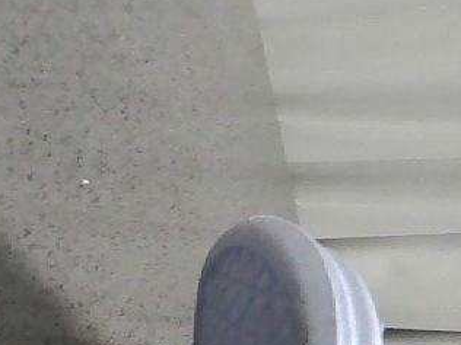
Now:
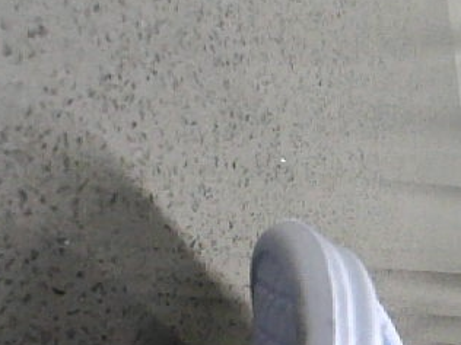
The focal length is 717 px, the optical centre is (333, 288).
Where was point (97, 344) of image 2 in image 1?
out of view
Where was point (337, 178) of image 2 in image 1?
[147, 207]
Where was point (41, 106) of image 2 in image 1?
out of view
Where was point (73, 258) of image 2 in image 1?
out of view
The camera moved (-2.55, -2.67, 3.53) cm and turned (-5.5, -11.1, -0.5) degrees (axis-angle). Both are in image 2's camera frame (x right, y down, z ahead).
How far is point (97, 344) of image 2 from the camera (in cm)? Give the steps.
Same point in image 1: out of view, so can't triangulate
Estimated depth ≈ 18.6 cm
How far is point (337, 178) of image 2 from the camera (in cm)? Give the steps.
Same point in image 1: (147, 207)
Lens distortion: small
With the camera's turn undone = (147, 207) rotated by (5.5, 11.1, 0.5) degrees = (289, 139)
Shift in x = 289 - 337 = -48 px
Pixels from centre = 289 - 333 = -44 px
Depth = (focal length · move right - pixels from centre · move ahead) / shift = (717 · (-2.55) - (-44) · 3.53) / (-48) = (-1828.35 - (-155.32)) / (-48) = -1673.03 / (-48) = 34.9 cm
